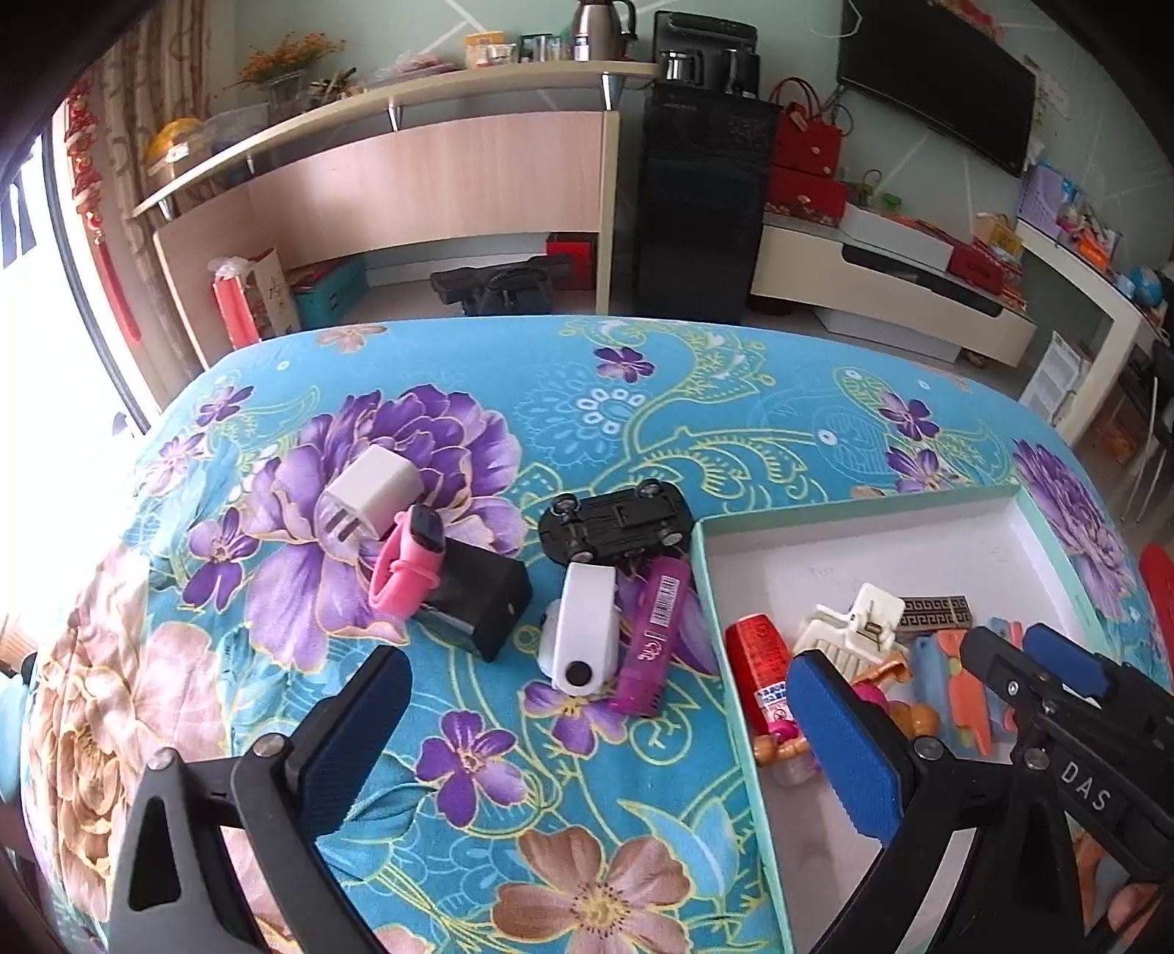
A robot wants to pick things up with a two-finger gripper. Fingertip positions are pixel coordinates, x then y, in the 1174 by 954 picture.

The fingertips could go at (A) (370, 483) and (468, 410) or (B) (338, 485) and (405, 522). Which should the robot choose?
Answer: B

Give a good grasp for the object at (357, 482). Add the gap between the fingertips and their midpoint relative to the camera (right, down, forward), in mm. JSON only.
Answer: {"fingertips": [[313, 550], [427, 457]], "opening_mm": 88, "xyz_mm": [-129, -9, 235]}

